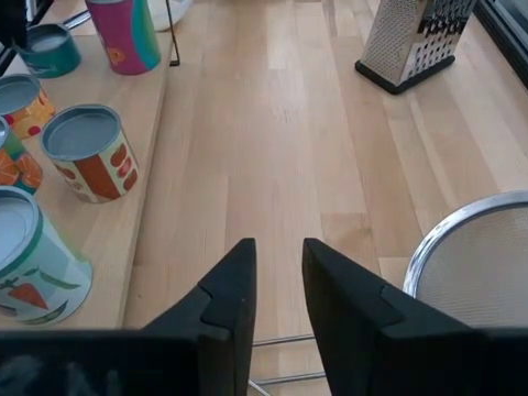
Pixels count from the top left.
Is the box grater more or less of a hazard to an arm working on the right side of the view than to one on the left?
more

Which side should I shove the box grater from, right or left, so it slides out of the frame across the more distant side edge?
right

